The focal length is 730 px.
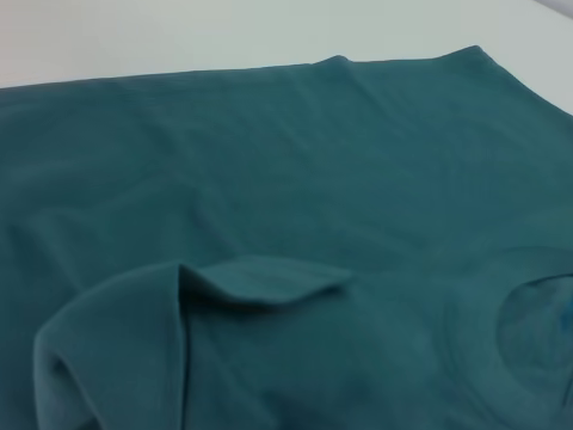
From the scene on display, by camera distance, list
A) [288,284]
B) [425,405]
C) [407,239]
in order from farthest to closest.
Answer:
[407,239]
[288,284]
[425,405]

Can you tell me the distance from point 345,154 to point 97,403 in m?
0.271

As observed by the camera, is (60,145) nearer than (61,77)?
Yes

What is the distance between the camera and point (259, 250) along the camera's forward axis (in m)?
0.360

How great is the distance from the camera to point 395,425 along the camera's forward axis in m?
0.284

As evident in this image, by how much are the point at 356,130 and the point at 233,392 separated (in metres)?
0.263

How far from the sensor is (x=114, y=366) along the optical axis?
245mm

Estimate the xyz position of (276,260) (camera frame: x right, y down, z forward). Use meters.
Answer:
(-0.005, 0.022, 0.353)

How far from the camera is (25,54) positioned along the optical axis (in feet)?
1.598

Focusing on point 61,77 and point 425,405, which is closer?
point 425,405

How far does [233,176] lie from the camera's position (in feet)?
1.353

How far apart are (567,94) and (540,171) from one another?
187 mm

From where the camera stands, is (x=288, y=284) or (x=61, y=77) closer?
(x=288, y=284)

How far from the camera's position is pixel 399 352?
0.320m

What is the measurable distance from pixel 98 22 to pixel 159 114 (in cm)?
15.2

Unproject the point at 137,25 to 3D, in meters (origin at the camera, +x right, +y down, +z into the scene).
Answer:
(-0.117, -0.149, 0.571)

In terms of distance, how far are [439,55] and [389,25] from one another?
2.72 inches

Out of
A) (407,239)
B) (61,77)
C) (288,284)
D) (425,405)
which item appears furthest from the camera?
(61,77)

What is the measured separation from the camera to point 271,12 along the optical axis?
66.6 cm

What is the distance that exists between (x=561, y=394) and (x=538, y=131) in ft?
0.921

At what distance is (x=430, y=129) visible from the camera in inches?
20.56

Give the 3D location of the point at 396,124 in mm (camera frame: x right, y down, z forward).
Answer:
(78, -64, 516)

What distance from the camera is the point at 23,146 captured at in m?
0.390
